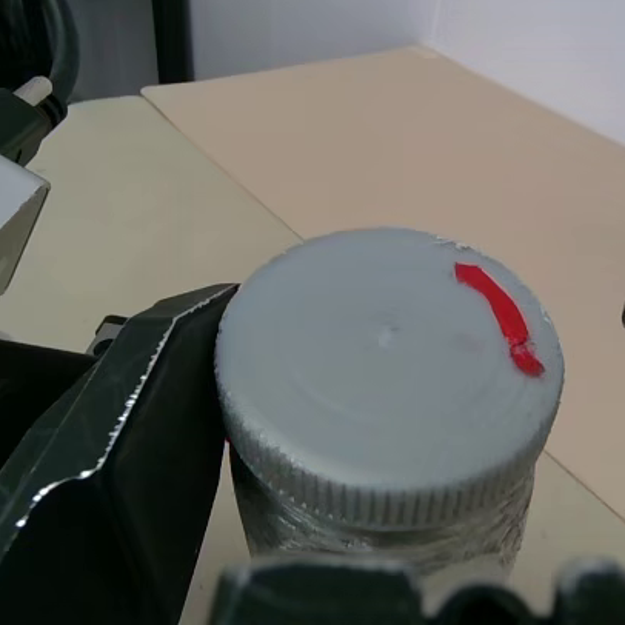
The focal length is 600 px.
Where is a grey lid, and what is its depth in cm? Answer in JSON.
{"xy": [388, 364], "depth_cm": 7.3}
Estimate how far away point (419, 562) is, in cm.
6.7
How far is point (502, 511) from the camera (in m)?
0.075
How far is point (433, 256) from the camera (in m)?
0.092
